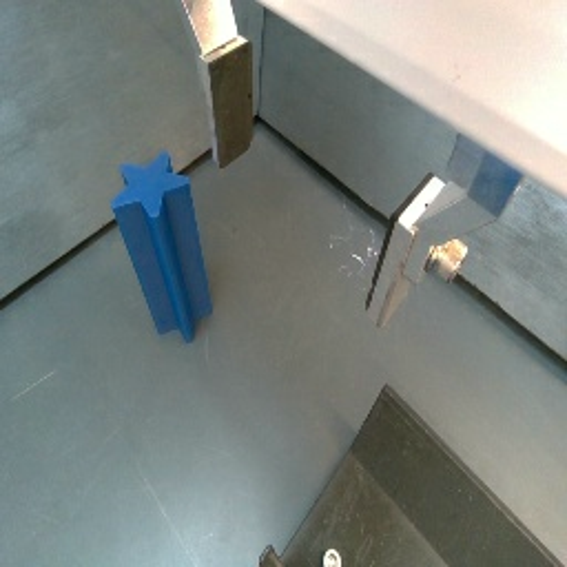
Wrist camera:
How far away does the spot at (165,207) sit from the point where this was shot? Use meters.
0.197
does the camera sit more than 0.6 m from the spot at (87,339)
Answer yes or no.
no
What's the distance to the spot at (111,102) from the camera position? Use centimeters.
30.9
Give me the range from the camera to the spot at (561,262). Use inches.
9.9
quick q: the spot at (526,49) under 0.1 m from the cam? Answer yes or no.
yes
